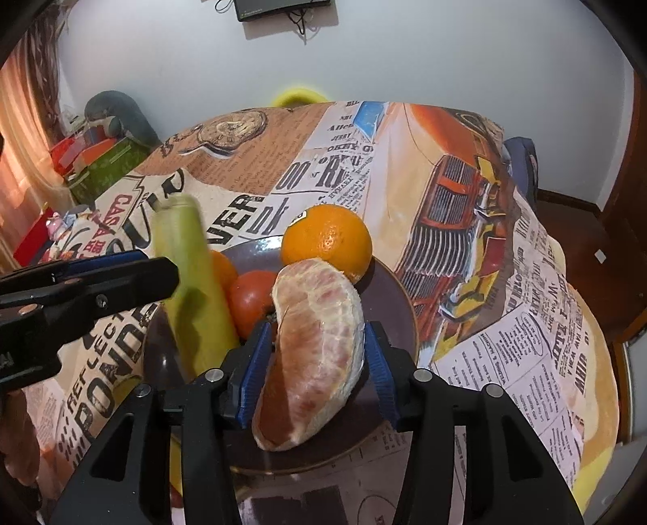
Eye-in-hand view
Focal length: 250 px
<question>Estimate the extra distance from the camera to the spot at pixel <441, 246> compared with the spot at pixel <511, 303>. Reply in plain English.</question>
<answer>Close to 5.3 cm.</answer>
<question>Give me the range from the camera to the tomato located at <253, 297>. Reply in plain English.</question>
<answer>Somewhere near 14.2 cm.</answer>
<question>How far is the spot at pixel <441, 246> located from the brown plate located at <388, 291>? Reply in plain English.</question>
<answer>I get 7.5 cm.</answer>
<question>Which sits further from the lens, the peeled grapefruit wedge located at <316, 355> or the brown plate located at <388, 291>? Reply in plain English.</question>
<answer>The brown plate is the more distant one.</answer>
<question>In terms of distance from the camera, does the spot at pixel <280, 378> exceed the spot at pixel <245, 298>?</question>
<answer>Nope</answer>
